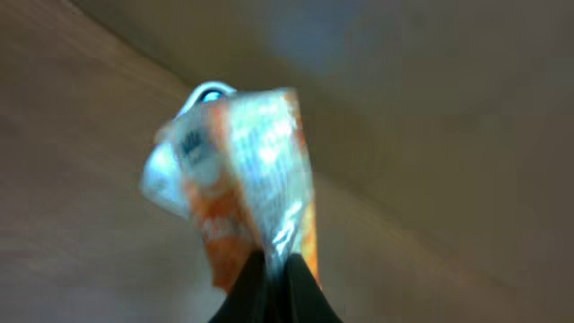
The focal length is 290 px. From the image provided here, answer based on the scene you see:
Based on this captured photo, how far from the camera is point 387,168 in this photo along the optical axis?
1.237 ft

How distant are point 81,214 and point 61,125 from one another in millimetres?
106

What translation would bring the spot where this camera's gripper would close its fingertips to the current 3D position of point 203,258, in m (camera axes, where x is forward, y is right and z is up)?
(0.212, -0.086, -0.069)

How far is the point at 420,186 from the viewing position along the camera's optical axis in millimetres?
376

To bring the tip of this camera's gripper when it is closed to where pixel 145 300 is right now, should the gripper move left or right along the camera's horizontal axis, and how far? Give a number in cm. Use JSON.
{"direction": "left", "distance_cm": 13.1}

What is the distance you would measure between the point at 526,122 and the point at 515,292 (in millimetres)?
329

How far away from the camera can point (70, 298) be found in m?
0.255

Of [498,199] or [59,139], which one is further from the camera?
[498,199]

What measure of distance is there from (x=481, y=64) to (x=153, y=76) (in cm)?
36.4

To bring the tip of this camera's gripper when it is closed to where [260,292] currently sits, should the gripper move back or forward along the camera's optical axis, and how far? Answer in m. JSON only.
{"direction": "back", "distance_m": 0.026}

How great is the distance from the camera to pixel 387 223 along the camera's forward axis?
41.1 centimetres

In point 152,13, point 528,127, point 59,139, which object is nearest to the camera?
point 528,127

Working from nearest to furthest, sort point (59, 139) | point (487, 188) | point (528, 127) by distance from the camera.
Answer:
point (528, 127) → point (59, 139) → point (487, 188)

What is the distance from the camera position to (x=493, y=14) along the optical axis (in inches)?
8.14

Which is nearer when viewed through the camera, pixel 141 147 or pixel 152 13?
pixel 141 147

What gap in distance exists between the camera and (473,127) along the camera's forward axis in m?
0.282

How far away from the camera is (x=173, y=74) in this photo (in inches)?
15.50

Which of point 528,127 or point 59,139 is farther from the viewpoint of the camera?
point 59,139

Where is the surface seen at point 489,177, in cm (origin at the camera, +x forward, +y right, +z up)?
(31.8, 22.6, -1.9)

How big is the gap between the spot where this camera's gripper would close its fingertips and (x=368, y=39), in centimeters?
23.5

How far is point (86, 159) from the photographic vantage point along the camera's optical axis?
12.17 inches

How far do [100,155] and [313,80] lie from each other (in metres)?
0.249

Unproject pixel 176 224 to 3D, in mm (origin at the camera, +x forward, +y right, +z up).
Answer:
(312, -116, -69)

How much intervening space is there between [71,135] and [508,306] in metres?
0.622

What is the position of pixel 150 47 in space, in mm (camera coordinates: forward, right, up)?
(396, -184, 155)

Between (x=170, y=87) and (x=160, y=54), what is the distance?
54mm

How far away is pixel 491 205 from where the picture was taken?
349 millimetres
